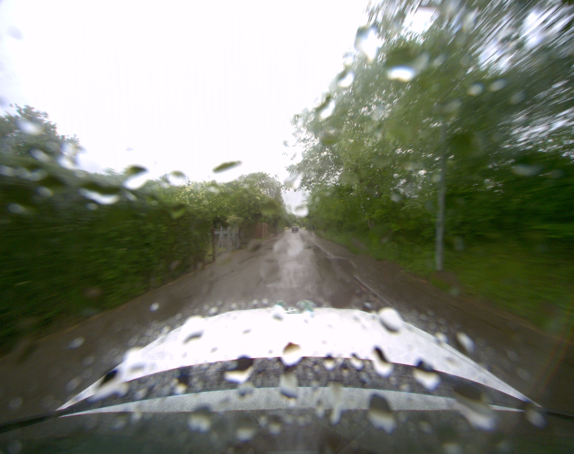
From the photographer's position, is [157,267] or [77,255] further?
[157,267]

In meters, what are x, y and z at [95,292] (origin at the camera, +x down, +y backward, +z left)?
(1.13, -3.66, 3.34)

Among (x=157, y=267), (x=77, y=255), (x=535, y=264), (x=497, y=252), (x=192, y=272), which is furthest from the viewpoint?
(x=192, y=272)

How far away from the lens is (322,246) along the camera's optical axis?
15.3m

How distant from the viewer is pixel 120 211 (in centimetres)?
412

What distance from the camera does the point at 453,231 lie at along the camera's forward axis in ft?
18.5

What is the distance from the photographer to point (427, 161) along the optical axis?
5589 mm

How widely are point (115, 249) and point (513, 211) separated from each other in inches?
296

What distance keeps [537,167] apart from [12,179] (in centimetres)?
744

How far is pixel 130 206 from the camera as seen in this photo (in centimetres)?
437

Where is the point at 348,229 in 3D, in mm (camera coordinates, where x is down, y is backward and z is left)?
(284, -17080, -4581)

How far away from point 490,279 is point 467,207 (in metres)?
1.72

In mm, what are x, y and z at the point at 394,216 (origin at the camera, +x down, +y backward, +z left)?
(-360, -8931, -4289)

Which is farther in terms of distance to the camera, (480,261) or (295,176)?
(295,176)

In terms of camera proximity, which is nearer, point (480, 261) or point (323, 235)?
point (480, 261)

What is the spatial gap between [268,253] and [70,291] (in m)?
9.14

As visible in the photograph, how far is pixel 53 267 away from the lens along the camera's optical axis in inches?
119

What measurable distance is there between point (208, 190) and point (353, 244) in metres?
11.0

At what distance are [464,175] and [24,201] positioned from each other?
793 centimetres

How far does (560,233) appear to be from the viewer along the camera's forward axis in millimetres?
2984

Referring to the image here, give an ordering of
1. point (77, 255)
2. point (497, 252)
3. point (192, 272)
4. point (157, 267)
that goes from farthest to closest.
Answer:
point (192, 272), point (157, 267), point (497, 252), point (77, 255)

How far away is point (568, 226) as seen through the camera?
295cm

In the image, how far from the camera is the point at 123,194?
13.8 ft
